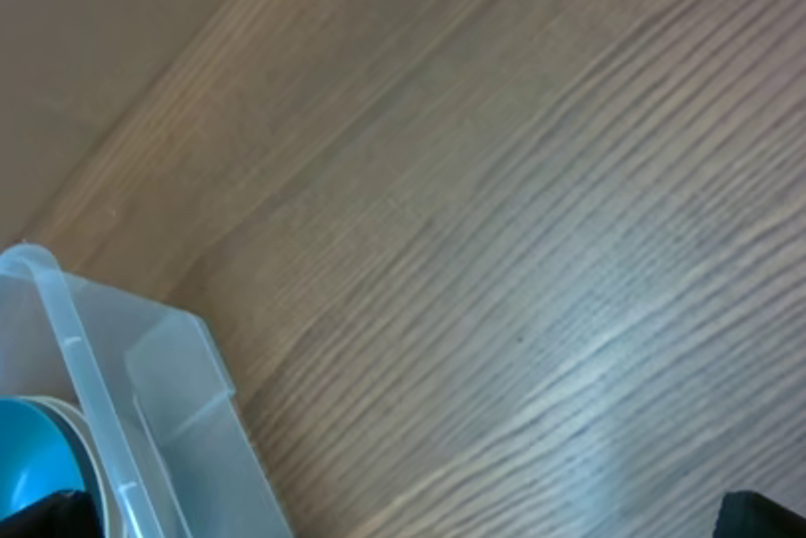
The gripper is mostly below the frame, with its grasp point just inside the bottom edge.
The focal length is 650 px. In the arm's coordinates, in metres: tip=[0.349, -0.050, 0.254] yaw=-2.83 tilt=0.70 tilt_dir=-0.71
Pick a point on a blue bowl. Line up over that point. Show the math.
Blue bowl: at (6, 455)
Spot straight below the gripper: (602, 434)
Offset right in the image ≈ -0.380 m
Offset up in the image ≈ -0.025 m
Image right, in the arm's axes = (cos(yaw), sin(yaw)) = (cos(-2.83), sin(-2.83)) = (-0.952, -0.307)
Image up, in the arm's axes = (-sin(yaw), cos(yaw)) = (0.307, -0.952)
Move = offset right × image right + offset up × image up = -0.380 × (-0.952, -0.307) + (-0.025) × (0.307, -0.952) = (0.354, 0.140) m
New position = tip + move = (0.349, -0.050) + (0.354, 0.140) = (0.703, 0.090) m
Length of the move = √(0.354² + 0.140²) = 0.381 m
Lined up to begin with (within 0.02 m)? 0.381 ≥ 0.02, so no
